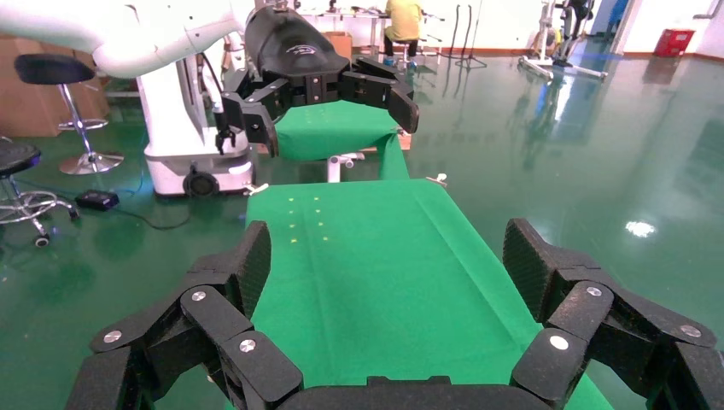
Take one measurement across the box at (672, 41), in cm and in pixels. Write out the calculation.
Real span ≈ 40.5 cm
Endpoints: (661, 36), (686, 49)
Span in the image = √((686 − 661)² + (49 − 36)²) = 28 px
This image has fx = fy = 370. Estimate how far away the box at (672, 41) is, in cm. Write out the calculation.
Distance = focal length × real span ÷ span in the image = 370 × 40.5 ÷ 28 = 535.2 cm
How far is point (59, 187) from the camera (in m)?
2.11
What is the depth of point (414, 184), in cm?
112.4
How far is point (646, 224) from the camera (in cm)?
202.6
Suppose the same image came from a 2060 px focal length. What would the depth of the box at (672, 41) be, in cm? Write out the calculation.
Distance = focal length × real span ÷ span in the image = 2060 × 40.5 ÷ 28 = 2979.6 cm
